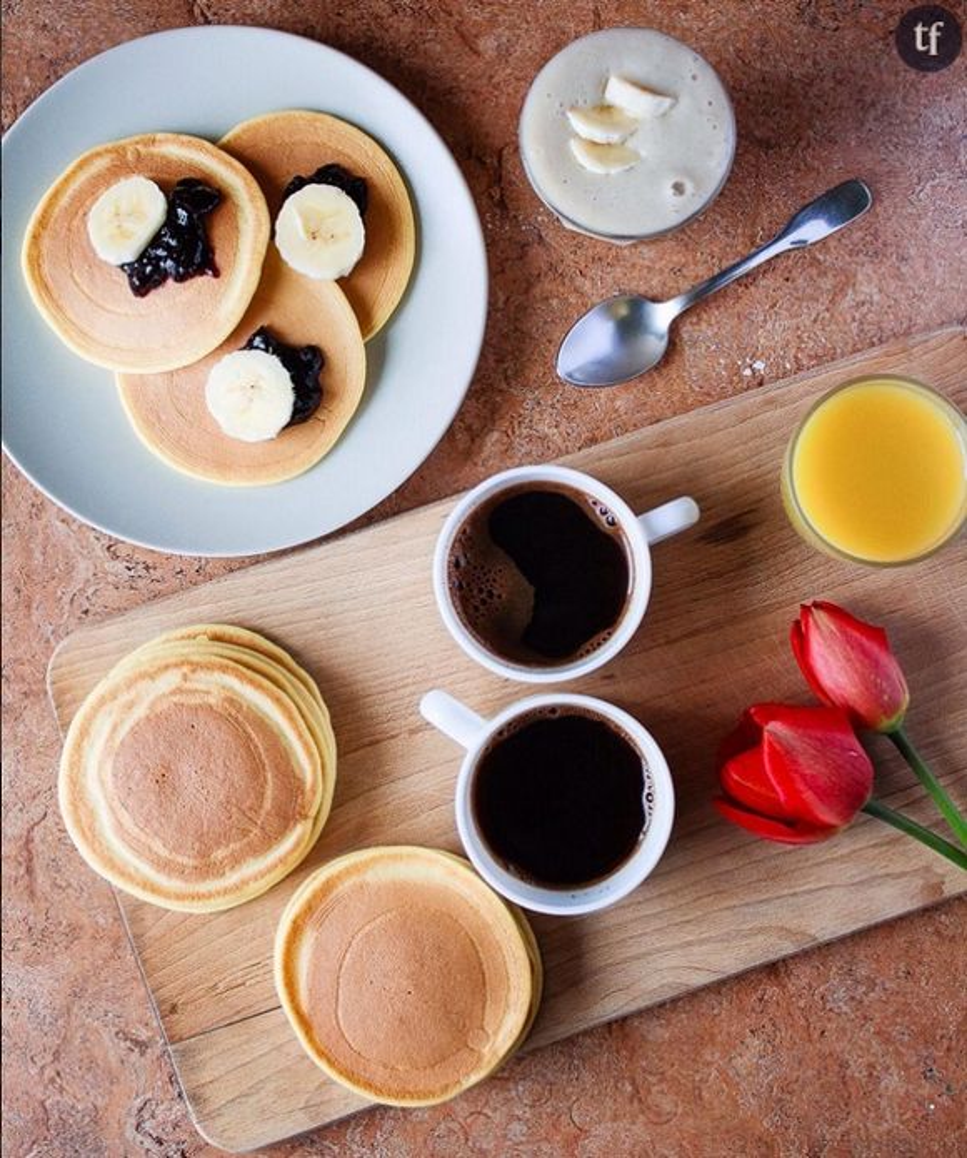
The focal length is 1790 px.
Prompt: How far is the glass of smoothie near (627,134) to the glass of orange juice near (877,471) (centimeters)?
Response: 16.1 centimeters

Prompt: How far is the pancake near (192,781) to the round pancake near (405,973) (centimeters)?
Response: 11.2 centimeters

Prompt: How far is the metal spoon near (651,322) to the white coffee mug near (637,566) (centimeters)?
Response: 11.5 centimeters

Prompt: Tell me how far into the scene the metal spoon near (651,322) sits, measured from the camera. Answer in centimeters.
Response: 72.7 centimeters

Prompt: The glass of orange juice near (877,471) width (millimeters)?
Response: 75 millimeters

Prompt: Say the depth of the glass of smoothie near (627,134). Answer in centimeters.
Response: 69.1 centimeters

